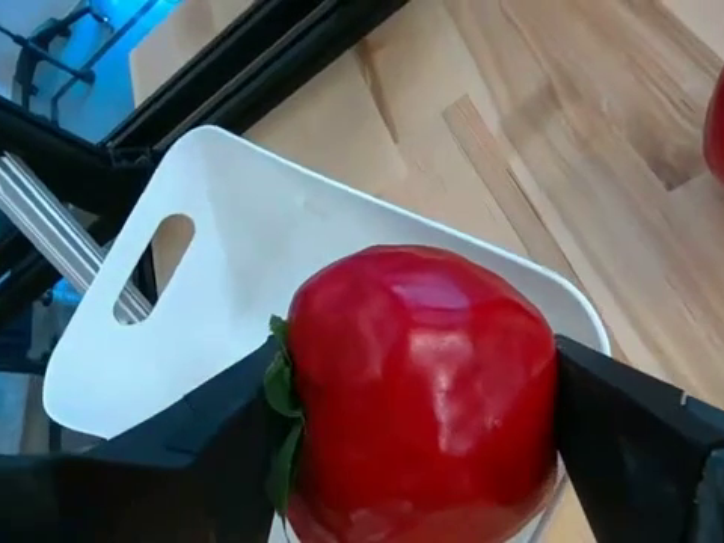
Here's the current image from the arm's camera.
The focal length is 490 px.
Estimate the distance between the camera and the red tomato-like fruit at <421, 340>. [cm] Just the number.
8.0
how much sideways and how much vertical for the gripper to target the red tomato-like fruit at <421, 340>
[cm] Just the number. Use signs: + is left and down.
[0.4, -1.7]
